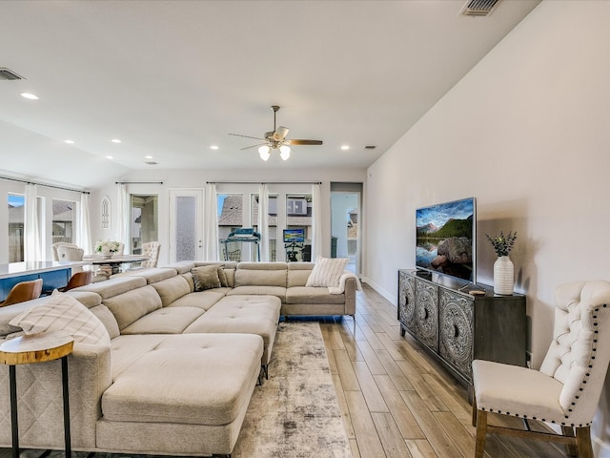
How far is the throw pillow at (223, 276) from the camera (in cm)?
461.3
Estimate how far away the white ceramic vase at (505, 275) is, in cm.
215.8
